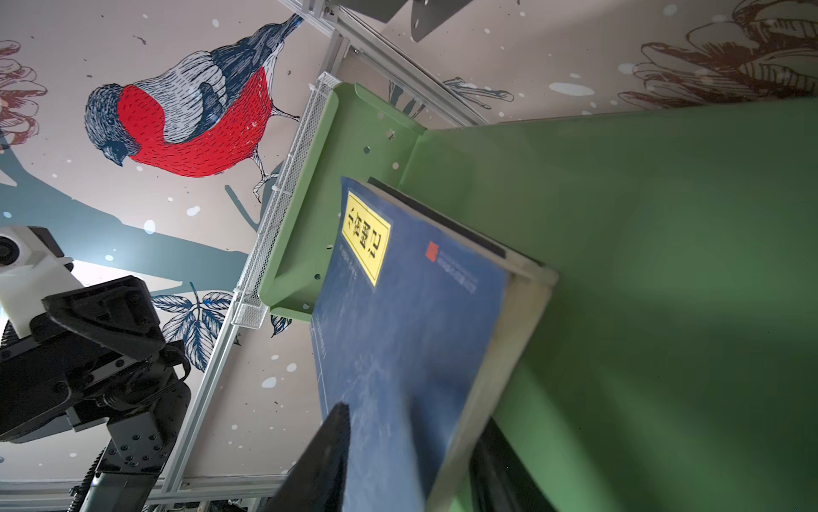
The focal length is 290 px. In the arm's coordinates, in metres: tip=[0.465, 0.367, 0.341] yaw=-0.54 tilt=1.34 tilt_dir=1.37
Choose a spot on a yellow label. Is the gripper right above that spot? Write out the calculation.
Yellow label: pixel (364, 230)
Spot straight below the gripper: (404, 416)
Error right in the image: about -0.025 m
Error up in the image: about 0.092 m
Image right, in the arm's axes = (cos(yaw), sin(yaw)) = (cos(-0.54), sin(-0.54)) = (0.858, -0.514)
Image up, in the arm's axes = (-sin(yaw), cos(yaw)) = (0.514, 0.858)
Move = error right * image right + error up * image up = -0.025 * (0.858, -0.514) + 0.092 * (0.514, 0.858) = (0.026, 0.092) m
New position = tip + move = (0.465, 0.367) + (0.026, 0.092) = (0.491, 0.459) m
Distance to move = sqrt(0.026^2 + 0.092^2) = 0.096 m
Lined up (within 0.02 m)? 0.096 >= 0.02, so no
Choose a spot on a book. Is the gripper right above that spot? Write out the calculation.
Book: pixel (430, 306)
Spot straight below the gripper: (404, 416)
Error right in the image: about 0.026 m
Error up in the image: about 0.023 m
Image right, in the arm's axes = (cos(yaw), sin(yaw)) = (cos(-0.54), sin(-0.54)) = (0.858, -0.514)
Image up, in the arm's axes = (-sin(yaw), cos(yaw)) = (0.514, 0.858)
Move = error right * image right + error up * image up = 0.026 * (0.858, -0.514) + 0.023 * (0.514, 0.858) = (0.034, 0.006) m
New position = tip + move = (0.465, 0.367) + (0.034, 0.006) = (0.499, 0.373) m
Distance to move = sqrt(0.034^2 + 0.006^2) = 0.035 m
Lined up (within 0.02 m)? 0.035 >= 0.02, so no
